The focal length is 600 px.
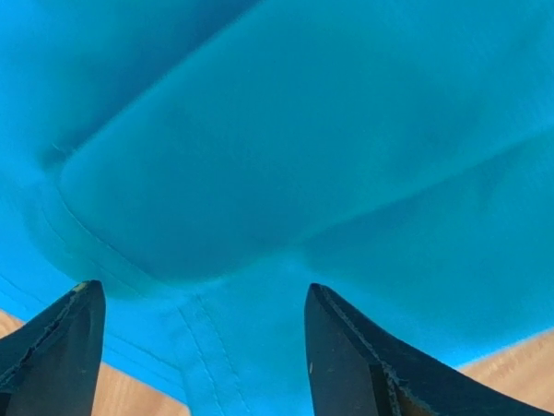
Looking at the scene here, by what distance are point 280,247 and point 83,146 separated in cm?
5.7

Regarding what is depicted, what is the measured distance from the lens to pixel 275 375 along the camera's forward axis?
0.182 meters

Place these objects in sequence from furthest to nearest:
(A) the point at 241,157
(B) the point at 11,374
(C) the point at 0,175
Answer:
(C) the point at 0,175 → (A) the point at 241,157 → (B) the point at 11,374

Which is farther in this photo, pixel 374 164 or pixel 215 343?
pixel 215 343

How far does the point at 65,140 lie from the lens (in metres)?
0.156

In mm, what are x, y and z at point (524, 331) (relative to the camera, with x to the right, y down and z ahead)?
(59, 30, 150)

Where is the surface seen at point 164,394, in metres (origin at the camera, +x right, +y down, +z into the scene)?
(-0.043, 0.071, 0.222)

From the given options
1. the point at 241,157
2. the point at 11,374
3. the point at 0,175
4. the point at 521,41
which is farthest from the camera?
the point at 0,175

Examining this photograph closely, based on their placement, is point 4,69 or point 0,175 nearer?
point 4,69

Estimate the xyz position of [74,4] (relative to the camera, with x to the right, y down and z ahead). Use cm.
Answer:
(-4.6, -4.6, 13.2)

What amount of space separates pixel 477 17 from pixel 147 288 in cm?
10.8

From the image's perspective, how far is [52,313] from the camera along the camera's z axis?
0.379 ft

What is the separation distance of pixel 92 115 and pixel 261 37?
0.053 m

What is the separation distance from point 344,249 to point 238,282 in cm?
3.2

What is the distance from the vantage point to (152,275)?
0.535 ft

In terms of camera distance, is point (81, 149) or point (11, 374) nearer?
point (11, 374)

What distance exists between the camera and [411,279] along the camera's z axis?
0.151 m

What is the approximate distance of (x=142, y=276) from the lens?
0.164 meters

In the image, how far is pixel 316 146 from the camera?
0.438 feet

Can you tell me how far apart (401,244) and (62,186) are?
3.53 inches

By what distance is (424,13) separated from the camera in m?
0.115

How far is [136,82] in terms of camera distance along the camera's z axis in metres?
0.141

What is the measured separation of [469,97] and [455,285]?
4.9cm
